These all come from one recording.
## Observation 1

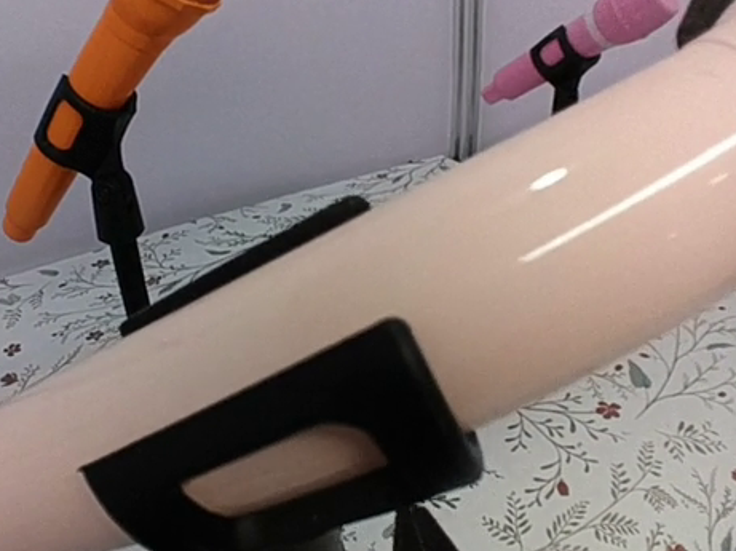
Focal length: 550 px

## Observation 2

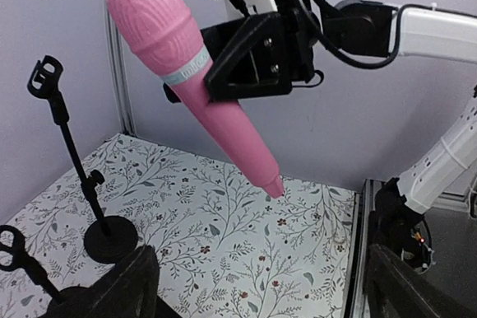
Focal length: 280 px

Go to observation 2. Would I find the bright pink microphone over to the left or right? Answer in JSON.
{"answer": "left"}
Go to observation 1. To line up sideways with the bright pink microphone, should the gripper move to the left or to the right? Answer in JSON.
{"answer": "right"}
